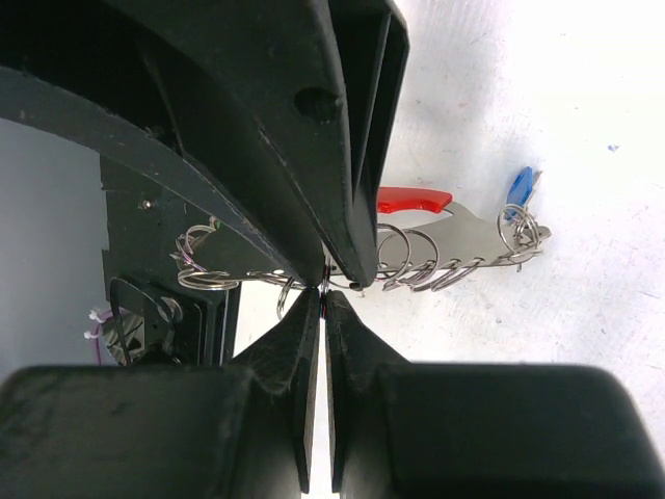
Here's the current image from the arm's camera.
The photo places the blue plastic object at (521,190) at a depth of 252 mm.
